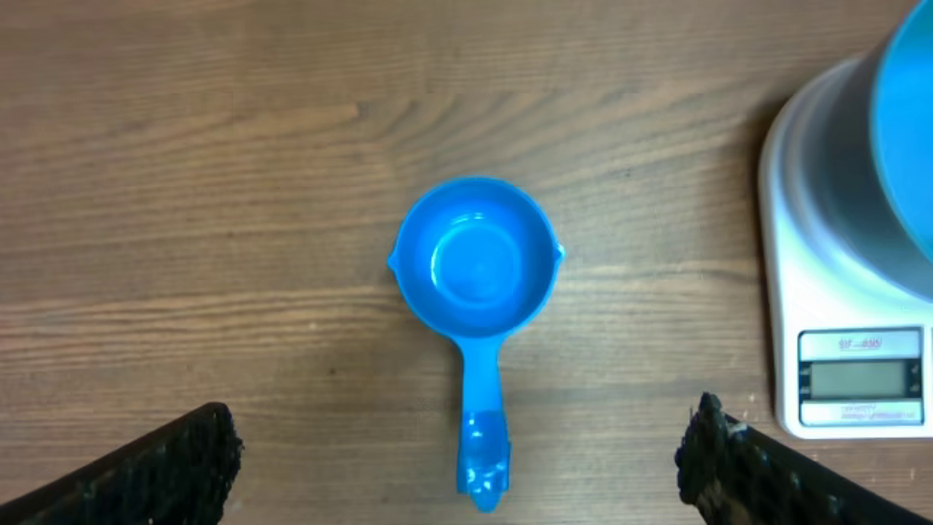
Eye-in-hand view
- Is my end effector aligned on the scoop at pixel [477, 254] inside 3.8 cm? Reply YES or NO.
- NO
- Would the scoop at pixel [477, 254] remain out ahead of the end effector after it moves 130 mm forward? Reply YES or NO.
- YES
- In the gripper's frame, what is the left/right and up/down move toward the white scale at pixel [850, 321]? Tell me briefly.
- You'd move 215 mm to the right and 73 mm down.
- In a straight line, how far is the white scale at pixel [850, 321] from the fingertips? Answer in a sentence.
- The white scale at pixel [850, 321] is located 274 mm from the end effector's fingertips.
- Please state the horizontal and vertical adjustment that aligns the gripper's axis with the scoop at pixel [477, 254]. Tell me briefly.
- Move 6 mm to the right and 52 mm down.
